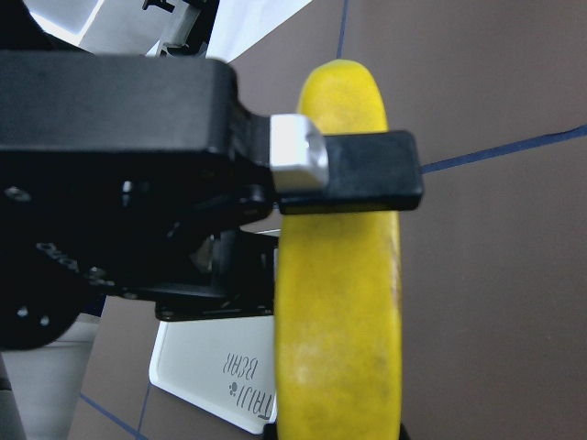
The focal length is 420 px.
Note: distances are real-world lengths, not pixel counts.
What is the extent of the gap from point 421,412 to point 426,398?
0.046 feet

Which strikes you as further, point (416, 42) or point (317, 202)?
point (416, 42)

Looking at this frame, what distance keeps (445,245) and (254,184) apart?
13.57 inches

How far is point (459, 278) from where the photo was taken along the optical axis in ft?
1.29

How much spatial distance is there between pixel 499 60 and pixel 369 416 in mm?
429

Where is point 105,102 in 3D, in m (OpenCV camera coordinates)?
(-0.041, -0.025, 0.092)

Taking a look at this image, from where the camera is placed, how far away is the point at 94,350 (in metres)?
1.08

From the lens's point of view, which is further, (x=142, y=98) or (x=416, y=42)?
(x=416, y=42)

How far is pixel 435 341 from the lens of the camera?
0.39m

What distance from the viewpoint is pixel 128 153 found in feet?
0.29

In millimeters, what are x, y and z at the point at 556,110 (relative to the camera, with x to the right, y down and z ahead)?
(229, -95, 371)

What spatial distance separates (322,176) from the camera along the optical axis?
11.1 centimetres

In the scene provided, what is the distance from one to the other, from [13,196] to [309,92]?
9.9cm

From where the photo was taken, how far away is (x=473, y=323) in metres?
0.37

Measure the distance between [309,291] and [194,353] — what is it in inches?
25.07

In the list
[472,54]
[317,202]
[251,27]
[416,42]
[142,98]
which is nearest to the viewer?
[142,98]

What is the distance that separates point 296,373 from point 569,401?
11.13 inches

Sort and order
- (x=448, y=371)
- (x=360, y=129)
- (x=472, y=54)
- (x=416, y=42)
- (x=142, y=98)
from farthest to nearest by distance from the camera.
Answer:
(x=416, y=42), (x=472, y=54), (x=448, y=371), (x=360, y=129), (x=142, y=98)

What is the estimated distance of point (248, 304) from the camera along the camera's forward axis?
0.17m

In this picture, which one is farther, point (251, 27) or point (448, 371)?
point (251, 27)

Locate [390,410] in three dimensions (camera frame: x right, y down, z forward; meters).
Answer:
(0.025, 0.050, 0.111)

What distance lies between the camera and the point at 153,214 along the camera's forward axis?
0.365 ft

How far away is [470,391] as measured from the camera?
0.35 meters
